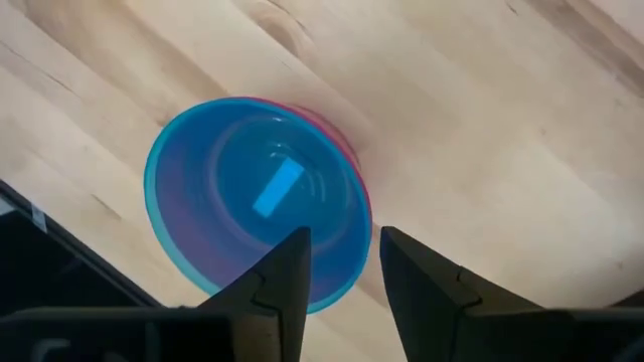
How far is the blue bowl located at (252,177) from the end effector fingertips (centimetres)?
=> ~10.4 cm.
